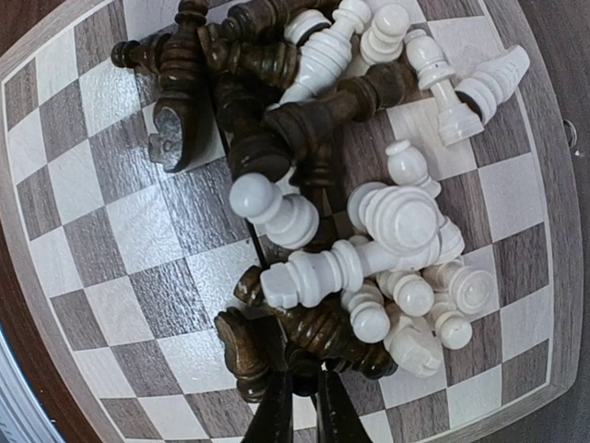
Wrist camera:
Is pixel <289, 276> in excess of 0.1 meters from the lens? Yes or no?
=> No.
